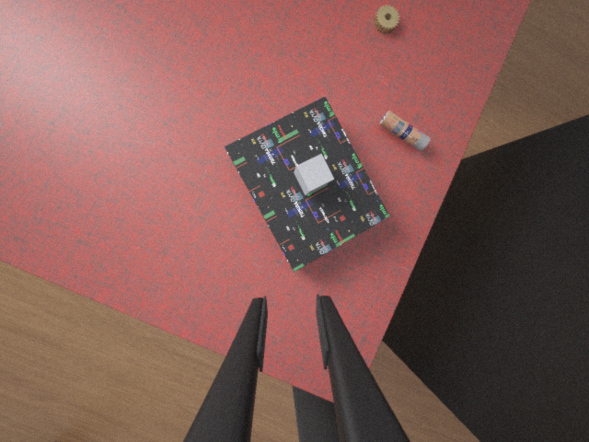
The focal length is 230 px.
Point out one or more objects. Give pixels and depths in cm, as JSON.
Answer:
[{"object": "box", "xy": [283, 194], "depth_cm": 27.5}, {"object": "gear", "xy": [386, 19], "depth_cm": 32.5}, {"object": "battery", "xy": [404, 131], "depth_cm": 31.4}, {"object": "cube", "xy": [313, 174], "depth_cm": 24.8}]

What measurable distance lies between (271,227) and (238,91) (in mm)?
195

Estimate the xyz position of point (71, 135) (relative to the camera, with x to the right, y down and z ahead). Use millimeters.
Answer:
(-283, -108, 289)

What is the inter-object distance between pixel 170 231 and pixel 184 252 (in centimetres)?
3.3

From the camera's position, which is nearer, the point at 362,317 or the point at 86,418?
the point at 362,317

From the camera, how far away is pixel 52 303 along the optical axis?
951 mm

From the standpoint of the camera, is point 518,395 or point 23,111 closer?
point 23,111

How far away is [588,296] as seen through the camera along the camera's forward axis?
0.38 m

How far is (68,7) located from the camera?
0.29 metres

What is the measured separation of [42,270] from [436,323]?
32.22 inches

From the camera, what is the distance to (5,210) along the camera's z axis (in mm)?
280

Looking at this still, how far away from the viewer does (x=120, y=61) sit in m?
0.30

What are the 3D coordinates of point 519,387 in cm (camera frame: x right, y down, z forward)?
(40.6, 30.0, 41.2)

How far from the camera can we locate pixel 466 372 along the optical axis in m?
0.51

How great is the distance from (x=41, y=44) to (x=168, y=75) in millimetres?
156

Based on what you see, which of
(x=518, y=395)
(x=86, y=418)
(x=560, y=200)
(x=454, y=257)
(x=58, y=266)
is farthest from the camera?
(x=86, y=418)

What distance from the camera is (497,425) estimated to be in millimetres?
416

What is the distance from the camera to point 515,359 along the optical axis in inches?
17.13
